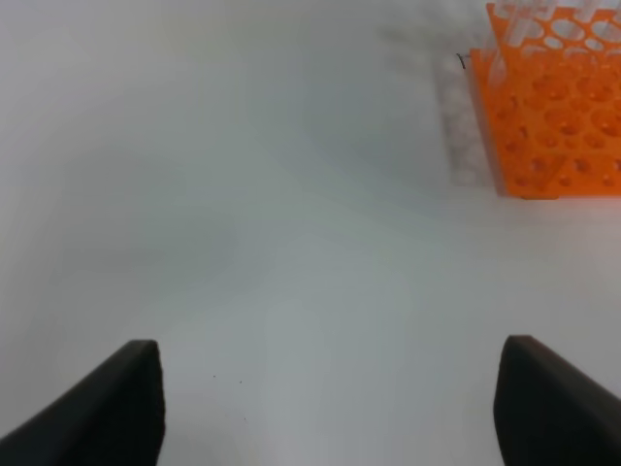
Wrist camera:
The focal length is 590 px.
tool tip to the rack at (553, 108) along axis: 325 millimetres
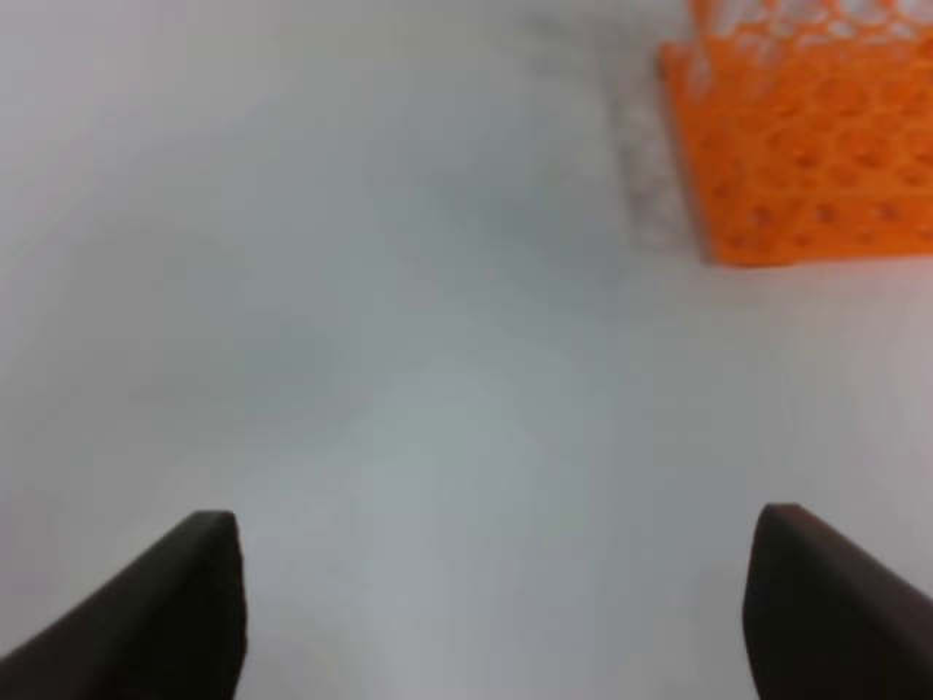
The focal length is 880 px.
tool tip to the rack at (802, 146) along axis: 327 millimetres
